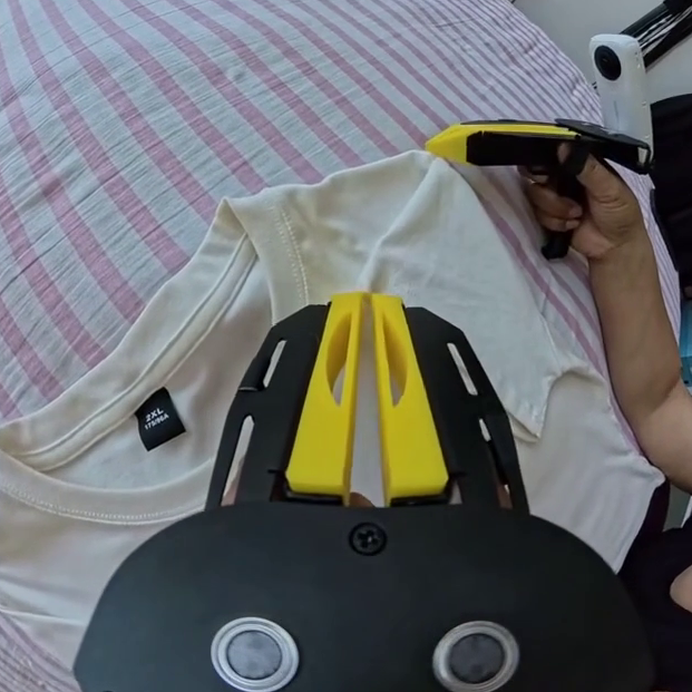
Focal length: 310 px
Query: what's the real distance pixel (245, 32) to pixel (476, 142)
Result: 304 mm
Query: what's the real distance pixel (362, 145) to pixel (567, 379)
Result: 384 mm
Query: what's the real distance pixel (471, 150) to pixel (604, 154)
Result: 147 mm
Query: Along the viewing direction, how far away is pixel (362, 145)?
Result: 287 mm
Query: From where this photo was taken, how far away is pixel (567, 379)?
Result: 352 mm
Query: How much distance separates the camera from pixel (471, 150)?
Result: 254 mm
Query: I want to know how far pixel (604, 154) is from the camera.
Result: 211 mm
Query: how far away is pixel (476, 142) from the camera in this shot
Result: 245 mm
